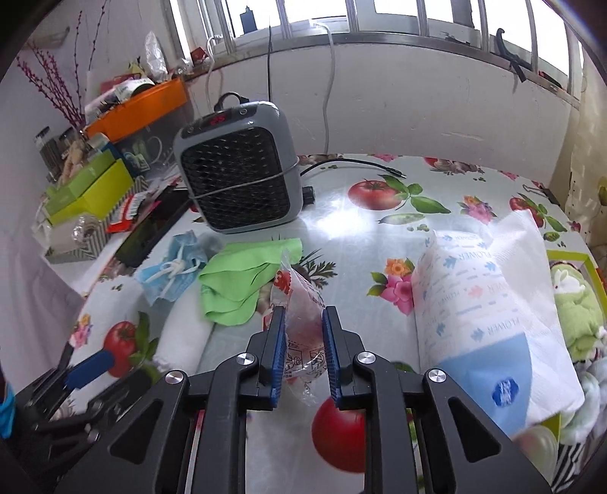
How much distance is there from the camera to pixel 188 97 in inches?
17.65

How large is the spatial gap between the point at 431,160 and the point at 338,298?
28.6 centimetres

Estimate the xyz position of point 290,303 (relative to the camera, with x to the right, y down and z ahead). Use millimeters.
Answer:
(-6, 24, 114)

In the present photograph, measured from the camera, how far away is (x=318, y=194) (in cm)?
28.9

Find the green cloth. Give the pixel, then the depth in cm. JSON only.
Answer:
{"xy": [243, 281], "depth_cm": 19.2}

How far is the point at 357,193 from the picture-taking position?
27.8cm

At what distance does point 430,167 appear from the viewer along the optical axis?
11.81 inches

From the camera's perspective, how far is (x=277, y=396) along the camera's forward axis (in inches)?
2.65

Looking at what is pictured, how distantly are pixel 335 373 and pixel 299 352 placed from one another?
0.147 feet

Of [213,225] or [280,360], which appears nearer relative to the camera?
[280,360]

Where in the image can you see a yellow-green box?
(569,257)

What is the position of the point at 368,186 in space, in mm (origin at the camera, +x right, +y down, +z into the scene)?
(86, -88, 285)

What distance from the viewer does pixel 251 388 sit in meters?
0.07

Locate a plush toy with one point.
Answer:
[577,315]

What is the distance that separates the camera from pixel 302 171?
0.33m

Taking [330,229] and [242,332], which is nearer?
[242,332]

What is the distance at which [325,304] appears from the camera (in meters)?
0.18

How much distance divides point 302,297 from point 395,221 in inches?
6.55

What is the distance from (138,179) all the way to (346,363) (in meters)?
0.54

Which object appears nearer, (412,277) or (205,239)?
(412,277)

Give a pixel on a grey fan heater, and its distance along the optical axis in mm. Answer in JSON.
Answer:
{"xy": [239, 179], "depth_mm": 204}

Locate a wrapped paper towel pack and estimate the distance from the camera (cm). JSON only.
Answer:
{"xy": [489, 312], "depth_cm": 8.5}
